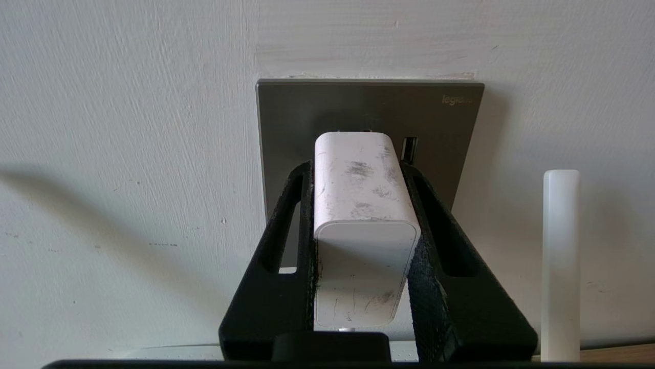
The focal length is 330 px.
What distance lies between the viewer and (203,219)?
153 millimetres

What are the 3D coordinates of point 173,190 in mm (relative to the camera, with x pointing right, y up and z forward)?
(-67, -1, 144)

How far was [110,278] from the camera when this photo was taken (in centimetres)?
16.7

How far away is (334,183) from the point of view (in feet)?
0.319

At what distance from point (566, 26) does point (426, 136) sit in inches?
2.56

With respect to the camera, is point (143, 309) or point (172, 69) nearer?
point (172, 69)

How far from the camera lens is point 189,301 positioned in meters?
0.179

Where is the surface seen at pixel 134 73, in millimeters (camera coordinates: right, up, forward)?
(-70, 42, 119)

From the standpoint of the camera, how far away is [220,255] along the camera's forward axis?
16.4 cm

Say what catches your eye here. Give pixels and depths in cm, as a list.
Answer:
- adapter [363, 215]: 8.8 cm
- wall socket [302, 113]: 12.3 cm

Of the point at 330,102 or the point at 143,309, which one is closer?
the point at 330,102

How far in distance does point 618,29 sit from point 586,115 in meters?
0.033

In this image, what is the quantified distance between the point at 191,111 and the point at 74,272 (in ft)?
0.354

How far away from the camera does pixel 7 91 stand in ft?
0.391

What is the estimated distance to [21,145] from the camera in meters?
0.129

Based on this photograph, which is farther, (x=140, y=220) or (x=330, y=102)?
(x=140, y=220)

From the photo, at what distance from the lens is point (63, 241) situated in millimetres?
153

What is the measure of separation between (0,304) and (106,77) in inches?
5.65
